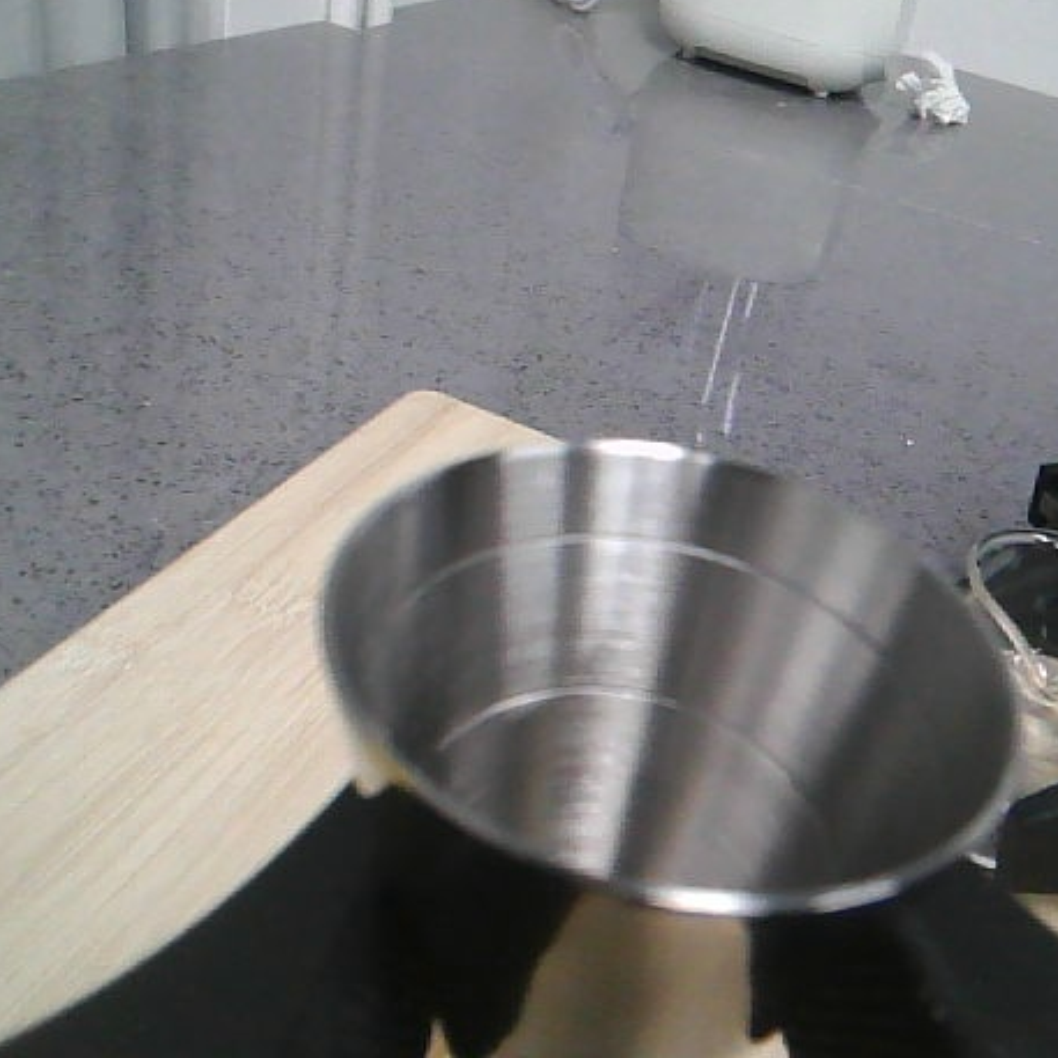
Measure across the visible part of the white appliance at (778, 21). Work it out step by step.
Real size ≈ 20.9 cm
Edge pixels: (663, 21), (908, 21)
Size in pixels = 908 - 663 = 245 px
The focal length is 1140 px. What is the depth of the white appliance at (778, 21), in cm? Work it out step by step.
Distance from the camera = focal length * real size / size in pixels = 1140 * 20.9 / 245 = 97.2 cm
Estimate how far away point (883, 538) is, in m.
0.095
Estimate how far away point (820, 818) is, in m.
0.106
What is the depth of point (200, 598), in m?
0.264
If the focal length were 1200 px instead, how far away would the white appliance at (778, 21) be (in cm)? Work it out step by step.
Distance from the camera = focal length * real size / size in pixels = 1200 * 20.9 / 245 = 102.4 cm
